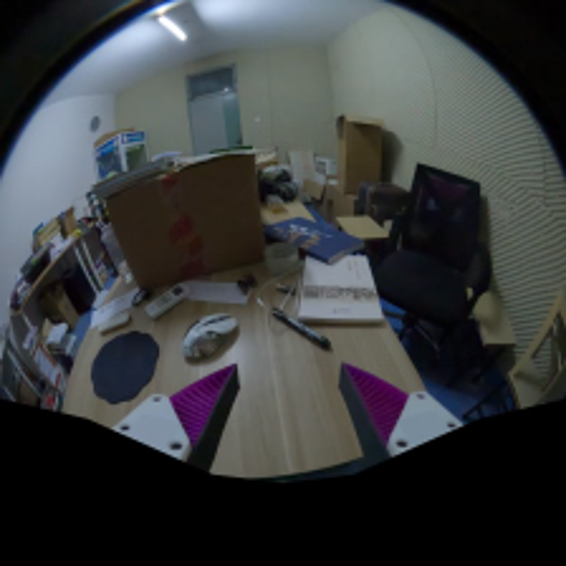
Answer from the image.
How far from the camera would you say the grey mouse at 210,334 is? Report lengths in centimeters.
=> Around 39.4 centimeters.
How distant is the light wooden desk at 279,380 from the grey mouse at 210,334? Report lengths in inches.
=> Just about 6.0 inches.
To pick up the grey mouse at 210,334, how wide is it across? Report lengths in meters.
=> 0.064 meters wide.
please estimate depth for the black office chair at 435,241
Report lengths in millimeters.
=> Roughly 1050 millimeters.
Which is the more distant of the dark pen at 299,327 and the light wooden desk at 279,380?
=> It would be the dark pen.
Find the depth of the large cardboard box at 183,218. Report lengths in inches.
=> Close to 19.8 inches.
